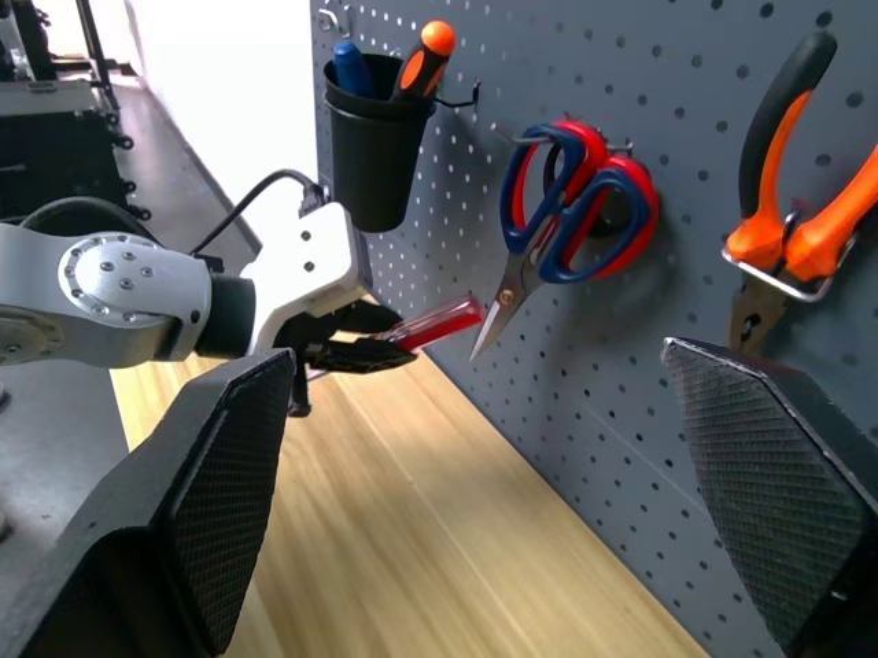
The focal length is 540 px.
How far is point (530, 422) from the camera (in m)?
0.457
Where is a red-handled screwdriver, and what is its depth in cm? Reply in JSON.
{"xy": [421, 69], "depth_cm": 34.7}
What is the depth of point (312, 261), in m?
0.275
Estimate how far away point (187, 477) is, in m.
0.063
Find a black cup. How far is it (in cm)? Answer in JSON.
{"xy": [376, 130], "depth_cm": 37.3}
